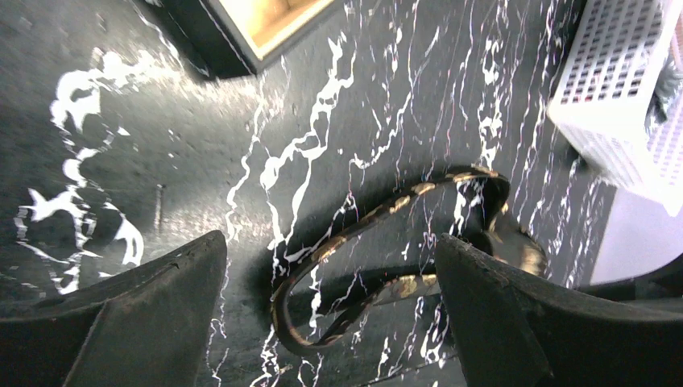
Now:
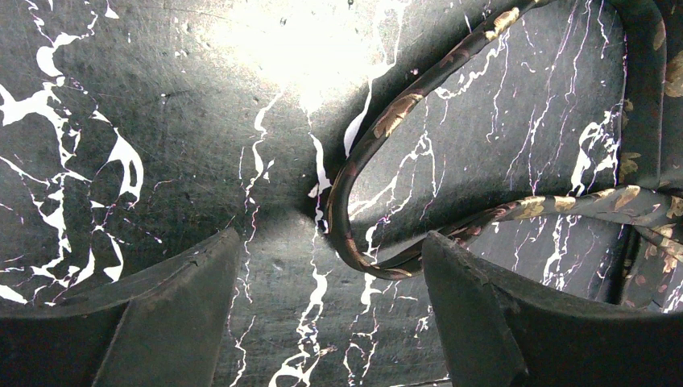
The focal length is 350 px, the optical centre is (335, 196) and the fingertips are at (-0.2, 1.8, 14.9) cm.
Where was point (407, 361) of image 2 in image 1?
[347, 369]
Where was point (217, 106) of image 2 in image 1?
[200, 190]
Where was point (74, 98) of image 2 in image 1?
[92, 195]
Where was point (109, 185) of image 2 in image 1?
[115, 258]
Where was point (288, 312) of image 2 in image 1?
[254, 342]
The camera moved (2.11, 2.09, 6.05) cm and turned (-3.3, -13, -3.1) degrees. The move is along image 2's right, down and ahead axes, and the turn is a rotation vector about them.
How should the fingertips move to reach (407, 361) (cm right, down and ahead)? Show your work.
Same point in image 1: (347, 369)
Lens distortion: small, but the shift is too small to rely on once the turn is undone
Estimated depth ~ 24.8 cm
Right of the camera = (x - centre x) * depth / focal length = (407 - 335) * 24.8 / 350 = 5.1 cm
Down from the camera = (y - centre y) * depth / focal length = (361 - 196) * 24.8 / 350 = 11.7 cm
From the fingertips = (right, down, depth) - fingertips = (5.1, 11.7, 24.8) - (-0.2, 1.8, 14.9) = (5.3, 9.9, 9.9) cm
Would the fingertips close on that exact spot? no
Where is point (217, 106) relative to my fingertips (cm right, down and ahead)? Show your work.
Same point in image 1: (200, 190)
Lens distortion: small
With the camera's turn undone = (200, 190) rotated by (3.3, 13, 3.1) degrees = (286, 166)
Shift in x = 286 - 217 = 69 px
Pixels from centre = 286 - 335 = -49 px
Depth = (focal length * move right - pixels from centre * move ahead) / shift = (350 * 2.11 - (-49) * 6.05) / 69 = (738.5 - (-296.45)) / 69 = 1034.95 / 69 = 15.0 cm
Right of the camera = (x - centre x) * depth / focal length = (217 - 335) * 15.0 / 350 = -5.1 cm
Down from the camera = (y - centre y) * depth / focal length = (106 - 196) * 15.0 / 350 = -3.9 cm
From the fingertips = (right, down, depth) - fingertips = (-5.1, -3.9, 15.0) - (-0.2, 1.8, 14.9) = (-4.9, -5.7, 0.1) cm
Would the fingertips close on that exact spot? no
